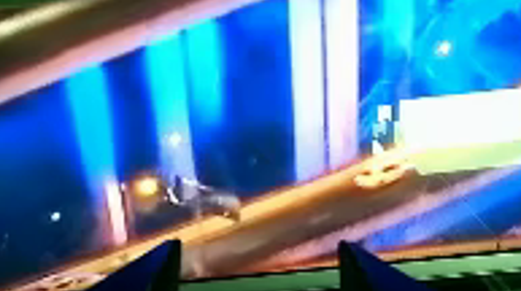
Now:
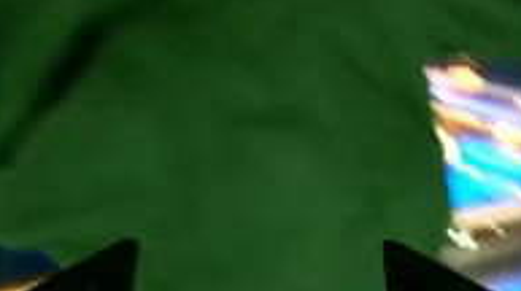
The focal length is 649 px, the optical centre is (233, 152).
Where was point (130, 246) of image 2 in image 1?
on the gripper
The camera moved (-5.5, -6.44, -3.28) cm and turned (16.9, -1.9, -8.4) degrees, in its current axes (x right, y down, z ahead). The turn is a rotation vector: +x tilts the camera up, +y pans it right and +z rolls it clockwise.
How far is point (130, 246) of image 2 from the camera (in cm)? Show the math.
Same point in image 1: it moves with the camera, so can't triangulate
Estimated depth ~ 16.0 cm
